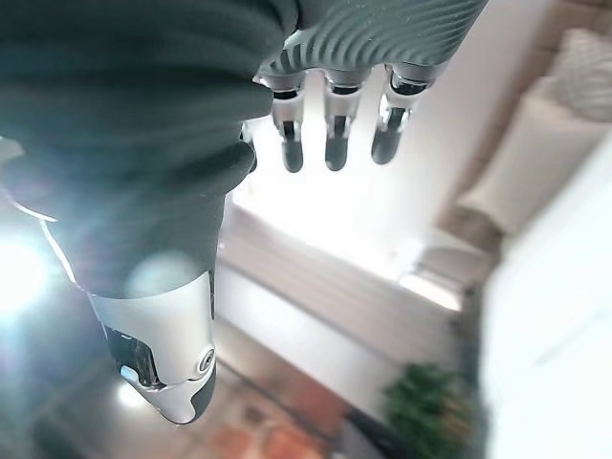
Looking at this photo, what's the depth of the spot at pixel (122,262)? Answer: Approximately 0.062 m.
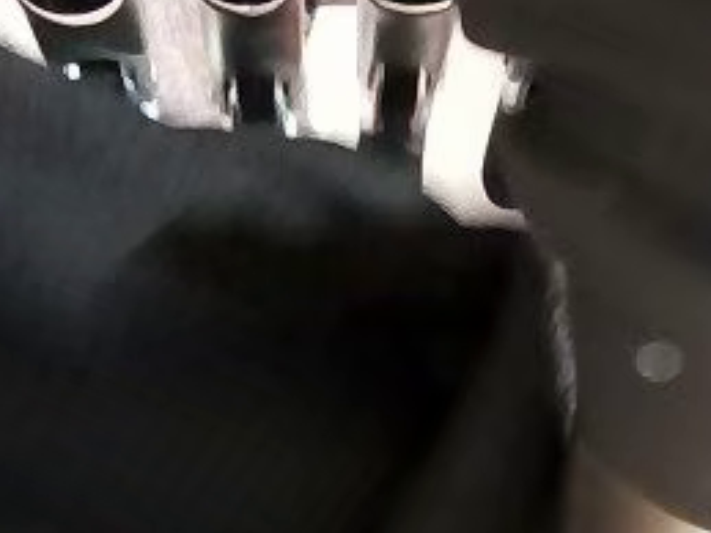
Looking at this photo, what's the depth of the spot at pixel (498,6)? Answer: Approximately 0.070 m.
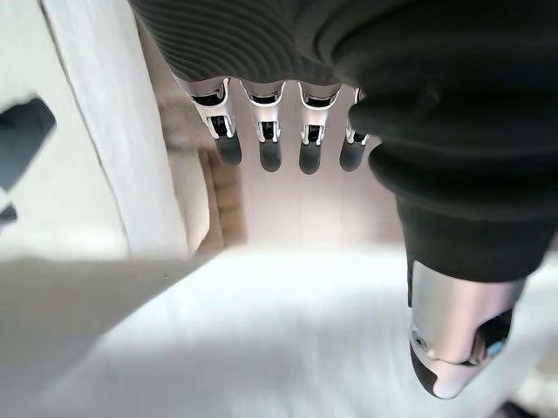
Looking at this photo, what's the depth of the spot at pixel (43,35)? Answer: Approximately 0.561 m.
